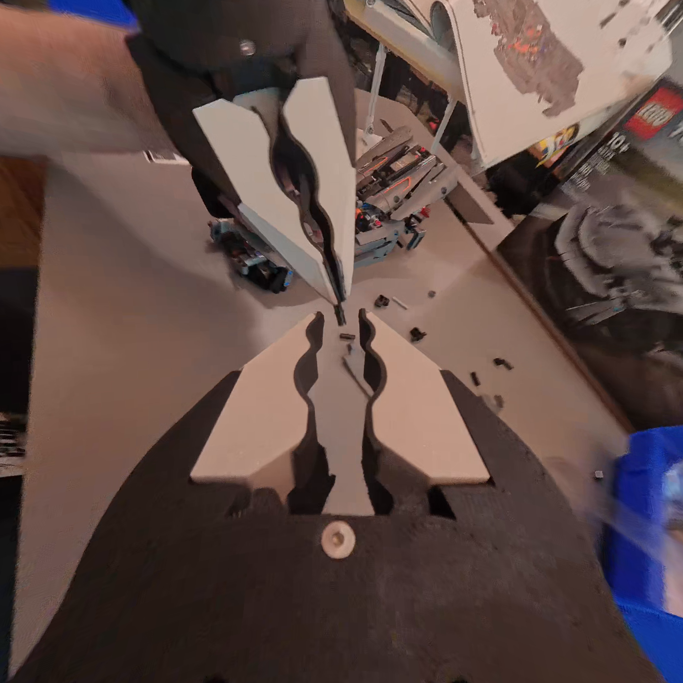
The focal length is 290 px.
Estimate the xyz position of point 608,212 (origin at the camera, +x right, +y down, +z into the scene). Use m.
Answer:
(0.365, -0.176, 0.392)

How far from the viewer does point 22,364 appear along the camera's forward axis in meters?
0.30

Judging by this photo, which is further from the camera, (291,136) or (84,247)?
(84,247)

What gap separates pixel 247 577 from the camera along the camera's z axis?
1.76 inches

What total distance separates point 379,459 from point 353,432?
0.585 feet

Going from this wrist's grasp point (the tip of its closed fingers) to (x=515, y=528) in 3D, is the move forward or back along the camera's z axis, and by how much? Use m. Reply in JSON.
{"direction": "back", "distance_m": 0.098}

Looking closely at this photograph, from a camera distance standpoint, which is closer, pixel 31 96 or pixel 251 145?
pixel 251 145

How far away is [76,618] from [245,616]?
0.088ft

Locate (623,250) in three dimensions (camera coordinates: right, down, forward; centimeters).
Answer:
(37.6, -12.1, 38.2)

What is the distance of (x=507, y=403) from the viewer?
12.93 inches

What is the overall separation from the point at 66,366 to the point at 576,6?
2.211 feet

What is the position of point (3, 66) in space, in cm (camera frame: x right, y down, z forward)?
(-21.5, -17.5, 18.3)

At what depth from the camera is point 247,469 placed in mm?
64

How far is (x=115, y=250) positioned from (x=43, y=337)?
3.73 inches

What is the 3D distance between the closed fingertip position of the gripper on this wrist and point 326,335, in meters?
0.13

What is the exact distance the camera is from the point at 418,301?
1.209 ft

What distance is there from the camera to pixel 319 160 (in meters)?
0.14

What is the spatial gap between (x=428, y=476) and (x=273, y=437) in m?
0.04

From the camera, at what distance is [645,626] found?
0.21m

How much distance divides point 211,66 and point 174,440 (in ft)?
0.48

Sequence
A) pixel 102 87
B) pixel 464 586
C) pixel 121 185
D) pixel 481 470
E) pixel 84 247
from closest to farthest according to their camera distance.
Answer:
pixel 464 586 < pixel 481 470 < pixel 102 87 < pixel 84 247 < pixel 121 185

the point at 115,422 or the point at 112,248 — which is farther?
the point at 112,248

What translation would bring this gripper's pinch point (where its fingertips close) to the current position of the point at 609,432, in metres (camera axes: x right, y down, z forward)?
(0.344, 0.131, 0.216)

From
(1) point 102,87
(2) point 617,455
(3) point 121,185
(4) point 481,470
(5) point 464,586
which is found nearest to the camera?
(5) point 464,586

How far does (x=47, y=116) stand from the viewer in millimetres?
201

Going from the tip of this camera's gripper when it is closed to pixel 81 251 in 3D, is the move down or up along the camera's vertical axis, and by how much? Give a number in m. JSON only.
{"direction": "up", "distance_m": 0.060}

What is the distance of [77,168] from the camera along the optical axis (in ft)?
0.93
